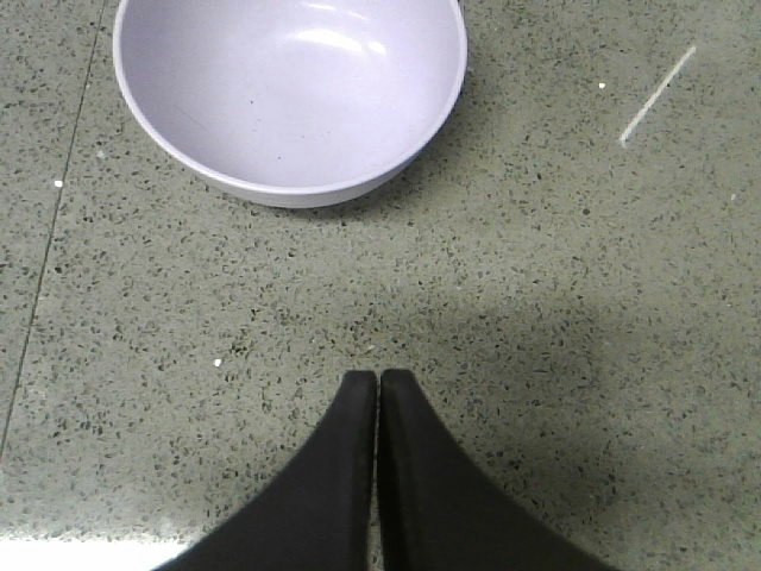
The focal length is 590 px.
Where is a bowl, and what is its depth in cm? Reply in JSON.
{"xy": [297, 104], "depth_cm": 27.3}
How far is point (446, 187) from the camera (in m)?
0.28
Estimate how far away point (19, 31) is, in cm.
28.7
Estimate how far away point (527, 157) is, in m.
0.28
